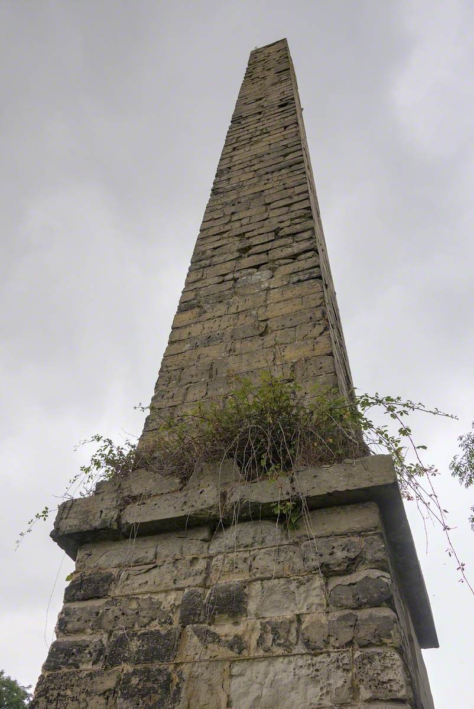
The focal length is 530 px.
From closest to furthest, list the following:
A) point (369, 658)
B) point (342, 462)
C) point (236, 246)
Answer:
1. point (369, 658)
2. point (342, 462)
3. point (236, 246)

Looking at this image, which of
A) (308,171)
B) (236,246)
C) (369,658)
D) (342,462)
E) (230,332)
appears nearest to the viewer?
(369,658)

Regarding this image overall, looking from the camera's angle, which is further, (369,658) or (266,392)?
(266,392)

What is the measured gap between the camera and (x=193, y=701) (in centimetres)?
216

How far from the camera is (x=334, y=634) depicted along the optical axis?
2.16 meters

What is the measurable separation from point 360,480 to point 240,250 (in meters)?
2.87

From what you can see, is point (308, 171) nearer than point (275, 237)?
No

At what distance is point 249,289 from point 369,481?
90.5 inches

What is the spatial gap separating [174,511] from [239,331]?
1694mm

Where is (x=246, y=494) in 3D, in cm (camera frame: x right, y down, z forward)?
(5, 71, 270)

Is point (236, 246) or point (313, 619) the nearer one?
point (313, 619)

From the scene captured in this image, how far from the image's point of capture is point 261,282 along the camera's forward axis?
14.6 ft

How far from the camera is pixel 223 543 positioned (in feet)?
8.76

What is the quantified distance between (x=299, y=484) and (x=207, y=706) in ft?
3.32

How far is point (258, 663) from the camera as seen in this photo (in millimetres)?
2188

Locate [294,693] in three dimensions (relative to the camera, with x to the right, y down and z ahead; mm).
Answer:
(223, 1311, 2059)

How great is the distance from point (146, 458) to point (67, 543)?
2.12 feet

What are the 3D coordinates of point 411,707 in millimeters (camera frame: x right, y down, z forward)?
(624, 1267, 1909)

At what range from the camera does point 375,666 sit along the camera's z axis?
2014 mm

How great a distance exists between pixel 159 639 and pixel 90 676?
1.14ft

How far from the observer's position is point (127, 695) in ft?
7.45

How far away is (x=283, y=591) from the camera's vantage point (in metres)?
2.38

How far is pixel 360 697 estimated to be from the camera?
1960 millimetres
